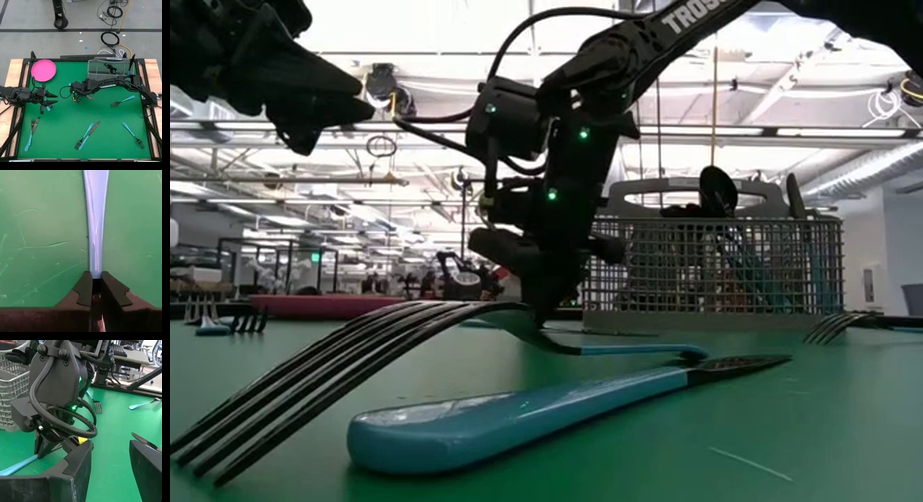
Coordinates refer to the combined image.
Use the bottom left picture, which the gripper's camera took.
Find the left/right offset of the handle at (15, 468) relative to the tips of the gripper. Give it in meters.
left by 0.174
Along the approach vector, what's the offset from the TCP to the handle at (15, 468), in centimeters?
13.7
